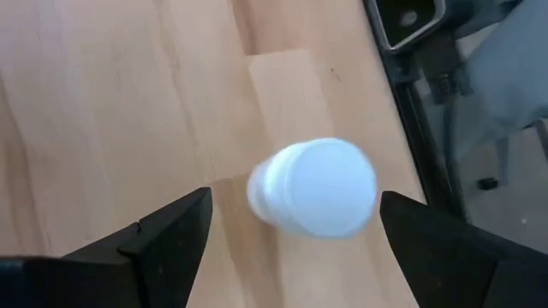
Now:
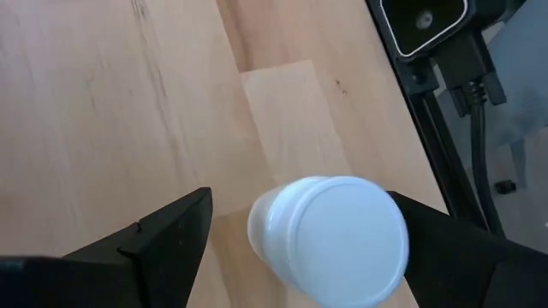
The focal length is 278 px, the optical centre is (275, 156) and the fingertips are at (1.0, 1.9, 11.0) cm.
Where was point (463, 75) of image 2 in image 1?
[439, 69]
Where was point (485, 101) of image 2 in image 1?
[457, 92]
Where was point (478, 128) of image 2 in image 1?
[448, 115]
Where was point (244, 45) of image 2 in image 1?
[250, 31]
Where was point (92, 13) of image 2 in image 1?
out of view
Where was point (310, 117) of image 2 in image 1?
[306, 98]
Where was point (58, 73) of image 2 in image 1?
[87, 50]
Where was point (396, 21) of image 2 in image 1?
[386, 18]
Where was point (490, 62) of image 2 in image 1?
[460, 57]
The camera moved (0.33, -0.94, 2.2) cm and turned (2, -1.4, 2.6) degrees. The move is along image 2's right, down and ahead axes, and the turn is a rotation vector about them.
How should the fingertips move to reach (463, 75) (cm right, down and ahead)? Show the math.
In image 1: (439, 69)
Lens distortion: small
Without the rotation = (439, 69) rotated by (-2, 1.4, -2.6) degrees = (443, 71)
Parallax in x = 443 - 463 = -20 px
Pixels from centre = 443 - 275 = 168 px
Depth = (focal length × move right - pixels from centre × move ahead) / parallax = (278 × 0.33 - 168 × 2.2) / (-20) = (91.74 - 369.6) / (-20) = -277.86 / (-20) = 13.9 cm
Right of the camera = (x - centre x) × depth / focal length = (463 - 275) × 13.9 / 278 = 9.4 cm
Down from the camera = (y - centre y) × depth / focal length = (75 - 156) × 13.9 / 278 = -4.1 cm
From the fingertips = (right, down, depth) - fingertips = (9.4, -4.1, 13.9) - (1.0, 1.9, 11.0) = (8.4, -6.0, 2.9) cm
Between the fingers? no
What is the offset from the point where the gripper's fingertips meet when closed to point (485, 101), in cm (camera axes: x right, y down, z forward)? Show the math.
In image 1: (457, 92)
Lens distortion: small
Without the rotation = (457, 92) rotated by (-2, 1.4, -2.6) degrees = (462, 93)
Parallax in x = 462 - 485 = -23 px
Pixels from centre = 462 - 275 = 187 px
Depth = (focal length × move right - pixels from centre × move ahead) / parallax = (278 × 0.33 - 187 × 2.2) / (-23) = (91.74 - 411.4) / (-23) = -319.66 / (-23) = 13.9 cm
Right of the camera = (x - centre x) × depth / focal length = (485 - 275) × 13.9 / 278 = 10.5 cm
Down from the camera = (y - centre y) × depth / focal length = (101 - 156) × 13.9 / 278 = -2.8 cm
From the fingertips = (right, down, depth) - fingertips = (10.5, -2.8, 13.9) - (1.0, 1.9, 11.0) = (9.5, -4.7, 2.9) cm
Between the fingers? no
